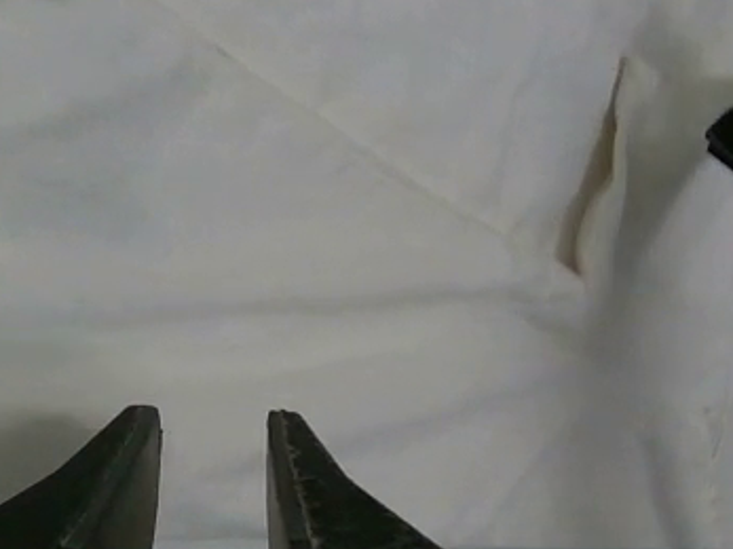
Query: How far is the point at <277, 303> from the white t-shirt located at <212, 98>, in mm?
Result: ~57 millimeters
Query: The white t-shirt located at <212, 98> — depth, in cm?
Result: Looks like 19.2 centimeters.
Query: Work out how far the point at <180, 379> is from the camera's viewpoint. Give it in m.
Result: Looks like 0.198 meters.
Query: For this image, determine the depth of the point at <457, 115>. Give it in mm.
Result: 267 millimeters, roughly.
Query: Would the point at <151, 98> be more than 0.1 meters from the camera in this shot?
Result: yes
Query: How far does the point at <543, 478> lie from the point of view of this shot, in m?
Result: Around 0.358 meters.
